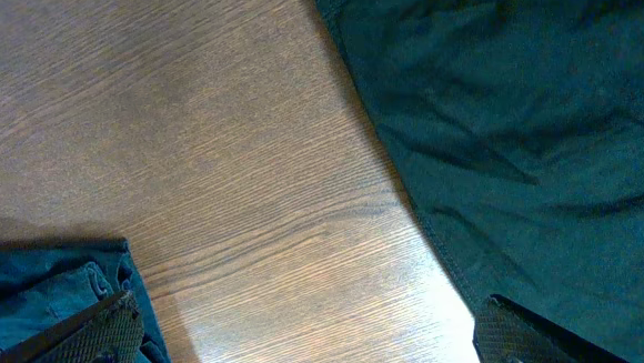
What is the distance between the camera and the surface at (346, 39)?
Answer:
I'd estimate 25.0cm.
How far would I have to move to get from the surface at (346, 39) to the surface at (388, 66) in a straight line?
Answer:
Approximately 3.4cm.
Is the camera closer to the surface at (250, 359) than to the surface at (530, 123)? Write 1 for yes and 0 for no.
Answer:
0
Distance between the surface at (284, 283) and the surface at (70, 132) please
Answer:
Roughly 21.4cm.
dist the surface at (530, 123) to the surface at (399, 188)?
Answer:
Somewhere around 10.0cm.
What's the depth to the surface at (388, 66)?
Answer:
Roughly 25.3cm.
